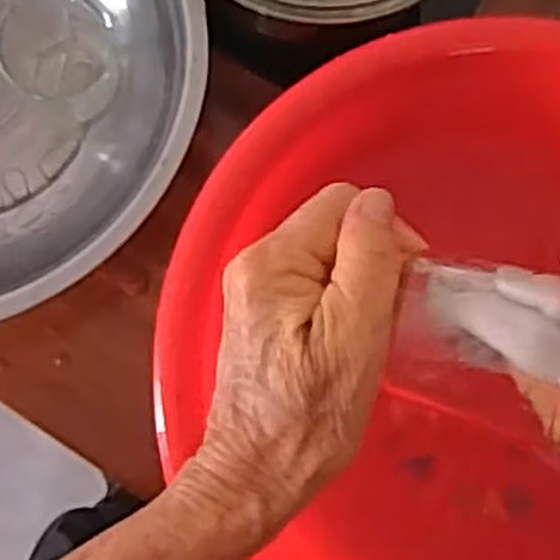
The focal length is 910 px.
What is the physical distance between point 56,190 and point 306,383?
23.9 centimetres

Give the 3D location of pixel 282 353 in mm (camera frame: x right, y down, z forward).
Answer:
(1, 22, 290)

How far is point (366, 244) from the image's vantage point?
0.965ft

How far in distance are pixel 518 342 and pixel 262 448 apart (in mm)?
85

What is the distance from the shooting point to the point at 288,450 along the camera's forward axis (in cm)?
29.3

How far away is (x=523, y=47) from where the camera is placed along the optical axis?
41.1cm

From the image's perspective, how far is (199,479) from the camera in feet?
0.98

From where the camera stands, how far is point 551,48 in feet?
1.35

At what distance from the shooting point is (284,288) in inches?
11.61

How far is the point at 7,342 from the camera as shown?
0.47 metres

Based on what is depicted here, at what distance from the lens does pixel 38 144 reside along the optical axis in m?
0.48

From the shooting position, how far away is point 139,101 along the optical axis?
18.26 inches

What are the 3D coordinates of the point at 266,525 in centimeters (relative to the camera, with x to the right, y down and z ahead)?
(-0.5, 7.4, 29.5)

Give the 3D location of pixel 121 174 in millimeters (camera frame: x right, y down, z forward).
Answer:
(-81, -54, 461)

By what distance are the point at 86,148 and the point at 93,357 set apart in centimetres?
10.8
